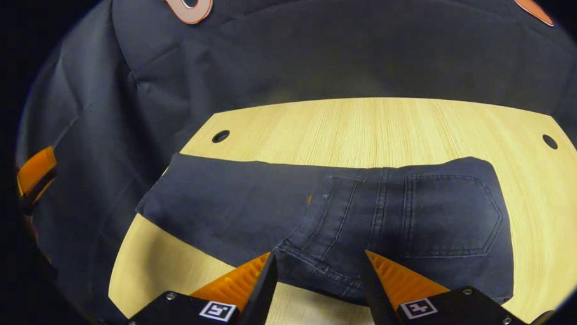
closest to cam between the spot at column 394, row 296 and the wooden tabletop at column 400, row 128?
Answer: spot at column 394, row 296
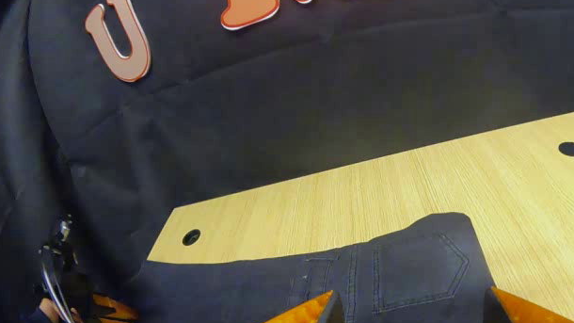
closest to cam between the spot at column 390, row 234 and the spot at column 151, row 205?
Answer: spot at column 390, row 234
